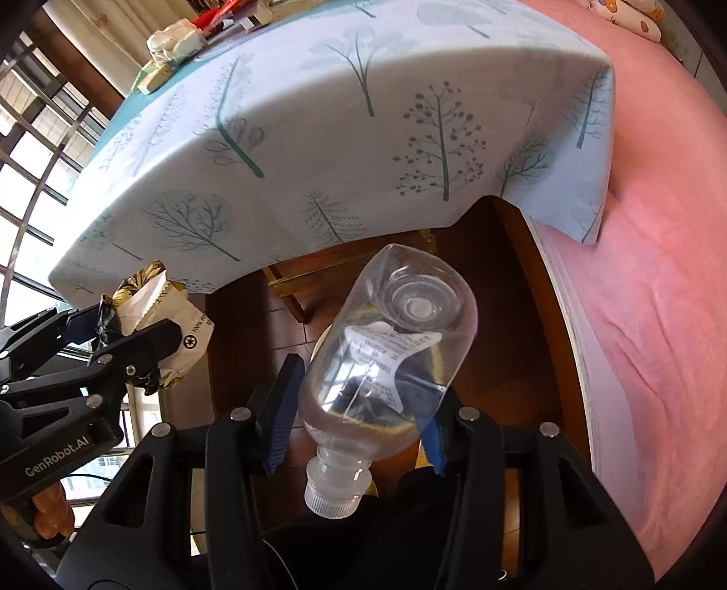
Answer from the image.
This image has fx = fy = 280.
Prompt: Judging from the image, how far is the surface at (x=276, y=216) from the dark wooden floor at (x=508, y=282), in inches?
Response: My estimate is 26.5in.

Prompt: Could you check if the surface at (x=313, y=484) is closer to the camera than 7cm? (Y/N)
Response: N

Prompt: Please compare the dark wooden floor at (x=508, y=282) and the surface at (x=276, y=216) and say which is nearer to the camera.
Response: The surface at (x=276, y=216) is nearer.

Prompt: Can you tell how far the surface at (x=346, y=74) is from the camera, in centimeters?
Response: 13.9cm.

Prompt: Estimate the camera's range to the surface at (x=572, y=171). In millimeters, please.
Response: Its depth is about 221mm.

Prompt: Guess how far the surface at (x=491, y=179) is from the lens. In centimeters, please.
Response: Roughly 25.4cm.

